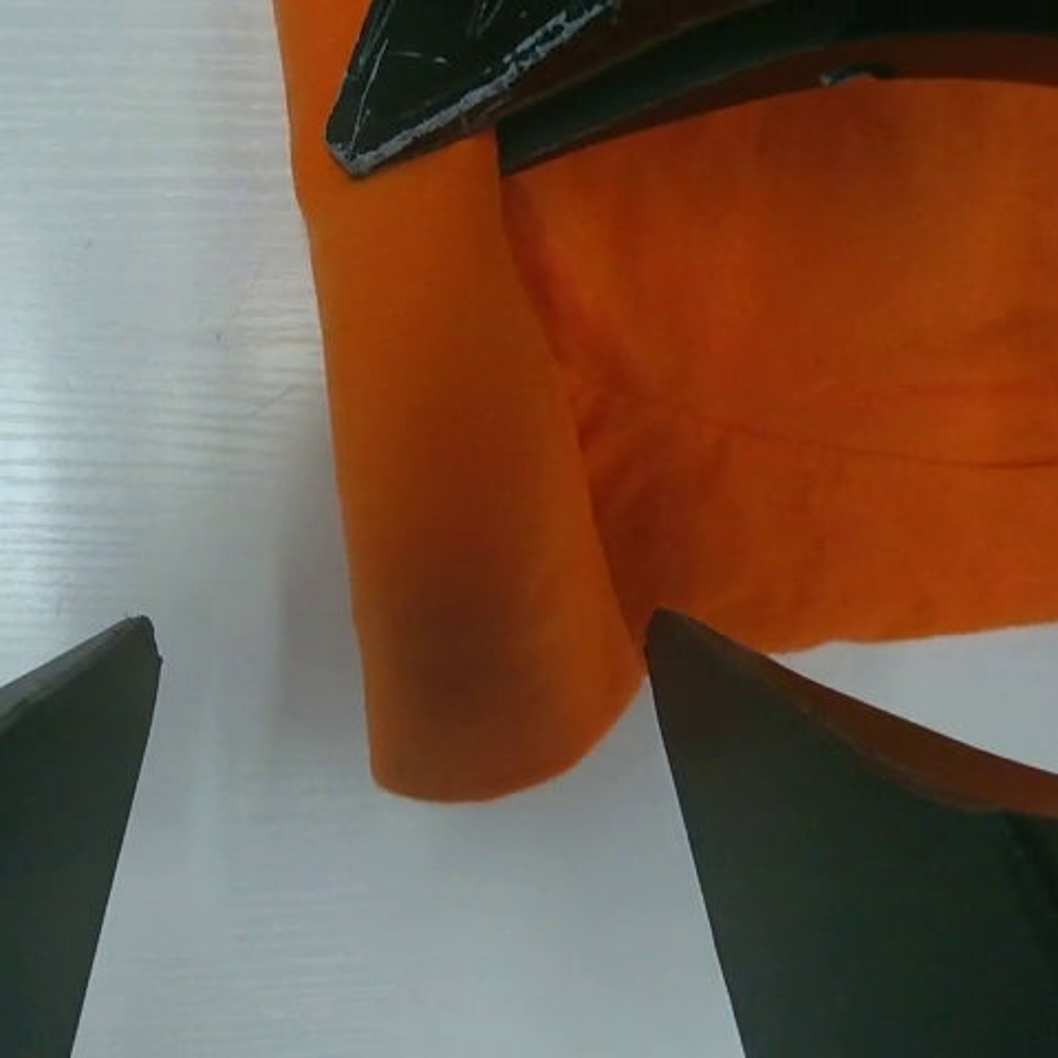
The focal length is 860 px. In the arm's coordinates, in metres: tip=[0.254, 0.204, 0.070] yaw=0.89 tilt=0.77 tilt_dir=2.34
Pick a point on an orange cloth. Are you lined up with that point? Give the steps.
Orange cloth: at (754, 369)
Spot straight below the gripper: (395, 631)
Offset right in the picture ≈ 0.090 m
Offset up in the picture ≈ 0.051 m
Picture right, in the arm's axes = (cos(yaw), sin(yaw)) = (cos(0.89), sin(0.89)) = (0.629, 0.777)
Picture up, in the arm's axes = (-sin(yaw), cos(yaw)) = (-0.777, 0.629)
Move = offset right × picture right + offset up × picture up = 0.090 × (0.629, 0.777) + 0.051 × (-0.777, 0.629) = (0.017, 0.102) m
Goal = tip + move = (0.254, 0.204) + (0.017, 0.102) = (0.271, 0.306) m
Distance to move = √(0.017² + 0.102²) = 0.103 m
Lined up (within 0.02 m)? 0.103 ≥ 0.02, so no
